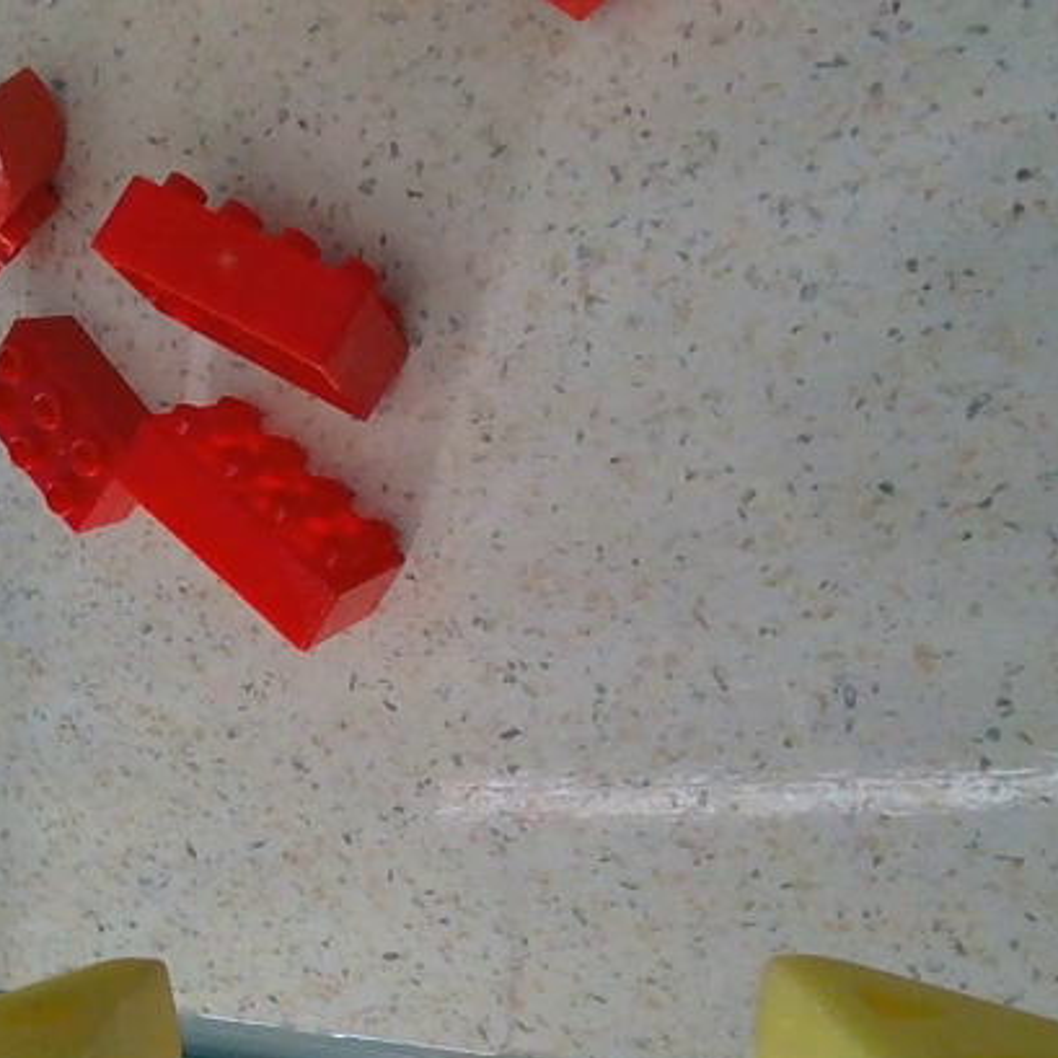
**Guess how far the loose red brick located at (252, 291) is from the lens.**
20.6 cm

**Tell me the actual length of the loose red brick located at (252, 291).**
6.9 cm

